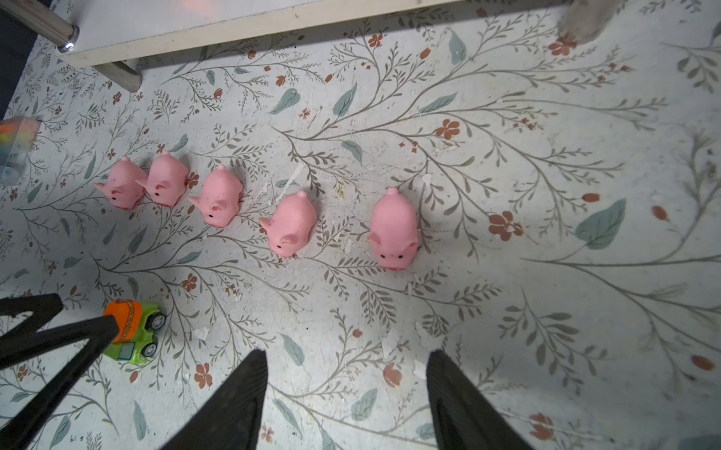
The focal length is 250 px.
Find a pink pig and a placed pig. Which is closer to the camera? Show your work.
Pink pig: at (394, 225), depth ≈ 15.9 cm
Placed pig: at (163, 185), depth ≈ 23.5 cm
Depths: 15.9 < 23.5
Closer: pink pig
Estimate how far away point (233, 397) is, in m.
0.070
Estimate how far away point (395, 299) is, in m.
0.173
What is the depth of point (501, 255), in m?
0.159
